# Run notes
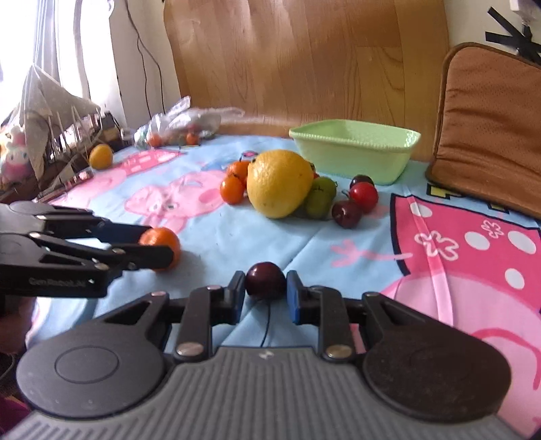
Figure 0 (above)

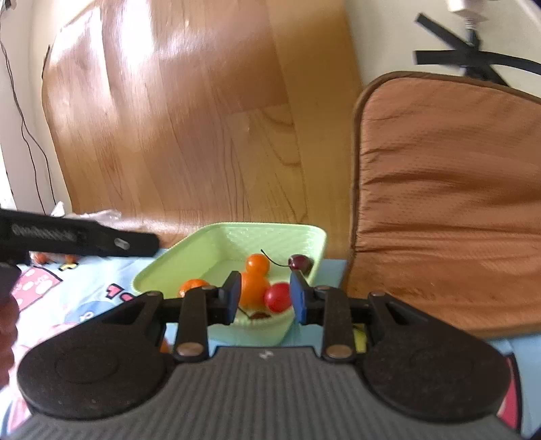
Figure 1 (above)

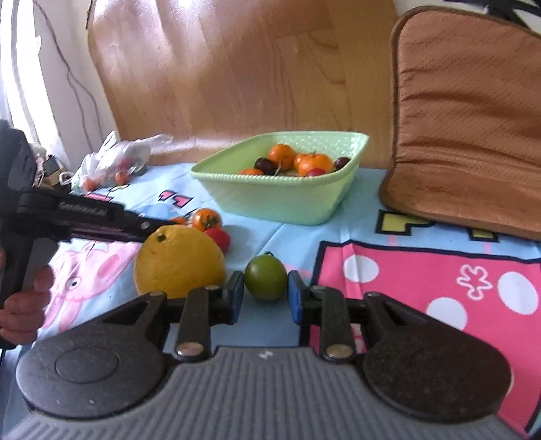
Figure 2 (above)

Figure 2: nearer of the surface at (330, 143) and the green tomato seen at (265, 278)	green tomato seen at (265, 278)
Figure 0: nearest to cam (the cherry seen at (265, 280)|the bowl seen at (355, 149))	cherry
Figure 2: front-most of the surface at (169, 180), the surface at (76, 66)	surface at (169, 180)
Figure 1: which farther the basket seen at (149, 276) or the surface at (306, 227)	surface at (306, 227)
